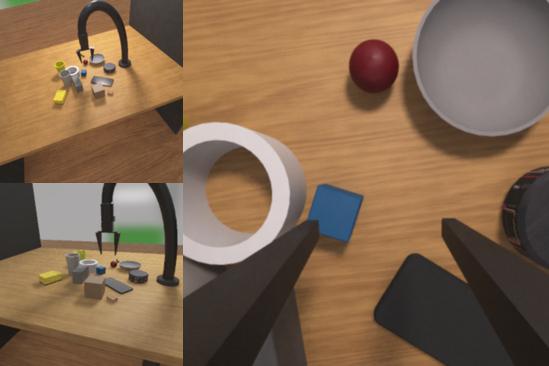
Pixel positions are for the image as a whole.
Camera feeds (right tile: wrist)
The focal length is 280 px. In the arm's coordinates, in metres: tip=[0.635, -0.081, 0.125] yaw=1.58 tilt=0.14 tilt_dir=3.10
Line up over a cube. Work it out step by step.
Cube: pixel (336, 211)
Going straight down, the gripper lands at: (379, 205)
Gap right in the image ≈ -0.033 m
Gap up in the image ≈ 0.000 m
Image right, in the arm's axes = (cos(yaw), sin(yaw)) = (cos(1.58), sin(1.58)) = (-0.009, 1.000)
Image up, in the arm's axes = (-sin(yaw), cos(yaw)) = (-1.000, -0.009)
Move = gap right × image right + gap up × image up = -0.033 × (-0.009, 1.000) + 0.000 × (-1.000, -0.009) = (0.000, -0.033) m
New position = tip + move = (0.635, -0.081) + (0.000, -0.033) = (0.635, -0.114) m
Length of the move = √(0.000² + (-0.033)²) = 0.033 m
Lined up to begin with (within 0.02 m)? 0.033 ≥ 0.02, so no
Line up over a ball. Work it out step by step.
Ball: pixel (373, 65)
Going straight down, the gripper lands at: (379, 205)
Gap right in the image ≈ -0.002 m
Gap up in the image ≈ 0.106 m
Image right, in the arm's axes = (cos(yaw), sin(yaw)) = (cos(1.58), sin(1.58)) = (-0.009, 1.000)
Image up, in the arm's axes = (-sin(yaw), cos(yaw)) = (-1.000, -0.009)
Move = gap right × image right + gap up × image up = -0.002 × (-0.009, 1.000) + 0.106 × (-1.000, -0.009) = (-0.106, -0.003) m
New position = tip + move = (0.635, -0.081) + (-0.106, -0.003) = (0.529, -0.084) m
Length of the move = √((-0.106)² + (-0.003)²) = 0.106 m
Lined up to begin with (within 0.02 m)? 0.106 ≥ 0.02, so no
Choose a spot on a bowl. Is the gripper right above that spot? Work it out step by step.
Bowl: pixel (492, 63)
Going straight down, the gripper lands at: (379, 205)
Gap right in the image ≈ 0.099 m
Gap up in the image ≈ 0.120 m
Image right, in the arm's axes = (cos(yaw), sin(yaw)) = (cos(1.58), sin(1.58)) = (-0.009, 1.000)
Image up, in the arm's axes = (-sin(yaw), cos(yaw)) = (-1.000, -0.009)
Move = gap right × image right + gap up × image up = 0.099 × (-0.009, 1.000) + 0.120 × (-1.000, -0.009) = (-0.121, 0.098) m
New position = tip + move = (0.635, -0.081) + (-0.121, 0.098) = (0.514, 0.017) m
Length of the move = √((-0.121)² + 0.098²) = 0.156 m
Lined up (within 0.02 m)? 0.156 ≥ 0.02, so no
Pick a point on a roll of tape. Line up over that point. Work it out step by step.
Roll of tape: pixel (188, 197)
Going straight down, the gripper lands at: (379, 205)
Gap right in the image ≈ -0.151 m
Gap up in the image ≈ 0.012 m
Image right, in the arm's axes = (cos(yaw), sin(yaw)) = (cos(1.58), sin(1.58)) = (-0.009, 1.000)
Image up, in the arm's axes = (-sin(yaw), cos(yaw)) = (-1.000, -0.009)
Move = gap right × image right + gap up × image up = -0.151 × (-0.009, 1.000) + 0.012 × (-1.000, -0.009) = (-0.011, -0.151) m
New position = tip + move = (0.635, -0.081) + (-0.011, -0.151) = (0.624, -0.232) m
Length of the move = √((-0.011)² + (-0.151)²) = 0.151 m
Lined up to begin with (within 0.02 m)? 0.151 ≥ 0.02, so no
